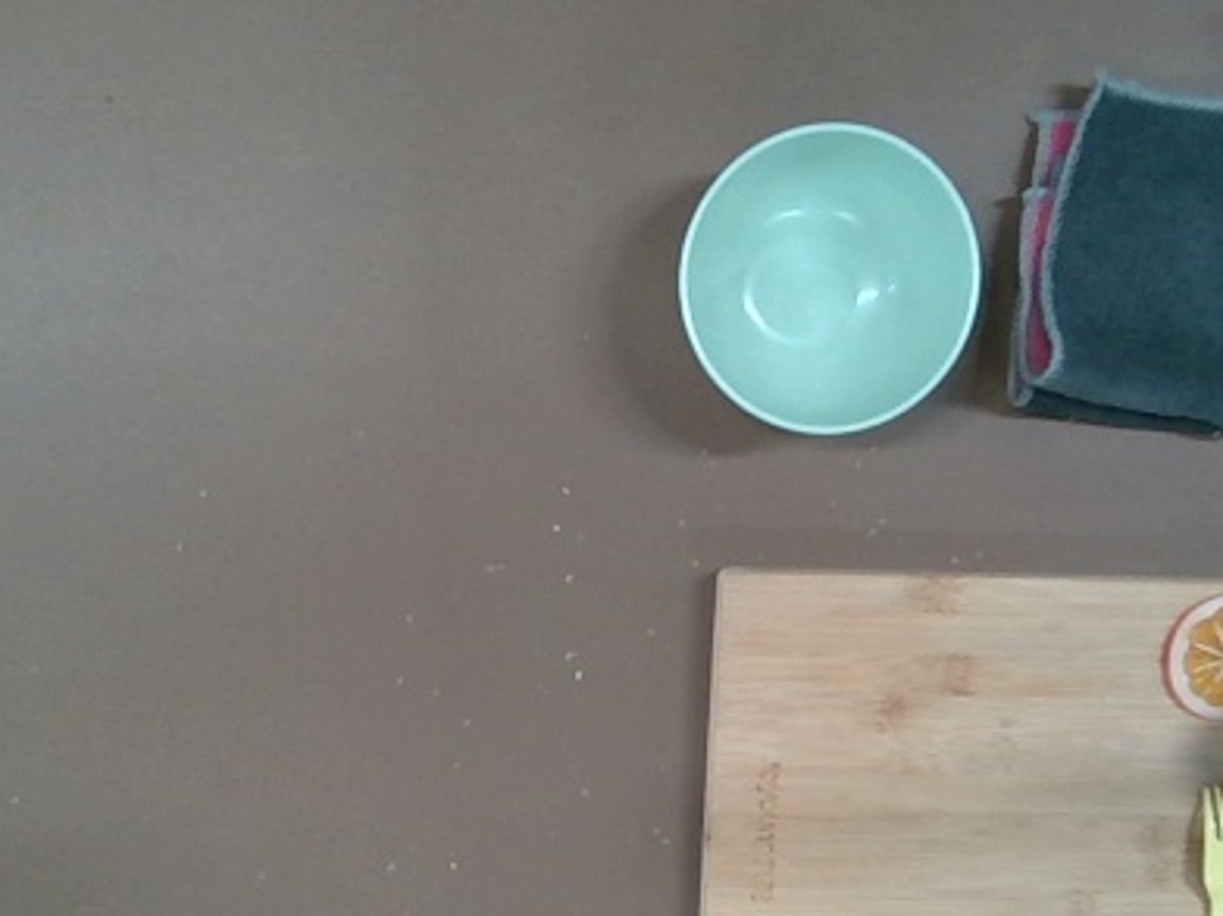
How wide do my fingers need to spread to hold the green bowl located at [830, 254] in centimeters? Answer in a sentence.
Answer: That'd be about 11.8cm.
